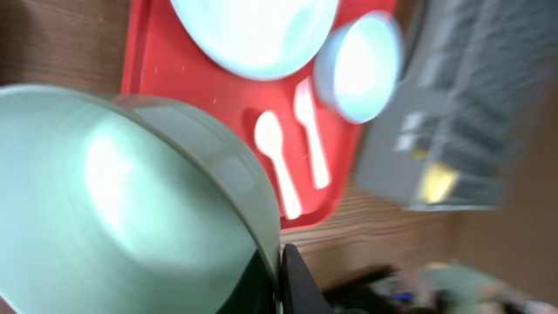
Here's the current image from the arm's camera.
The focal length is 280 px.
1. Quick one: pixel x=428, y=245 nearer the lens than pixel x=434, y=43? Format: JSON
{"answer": false}
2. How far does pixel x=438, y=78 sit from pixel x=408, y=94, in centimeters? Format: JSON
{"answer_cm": 4.3}
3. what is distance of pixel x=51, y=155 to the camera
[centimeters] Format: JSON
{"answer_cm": 11.1}
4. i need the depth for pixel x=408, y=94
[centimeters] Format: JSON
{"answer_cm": 41.2}
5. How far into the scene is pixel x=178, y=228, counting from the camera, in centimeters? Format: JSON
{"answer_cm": 13.9}
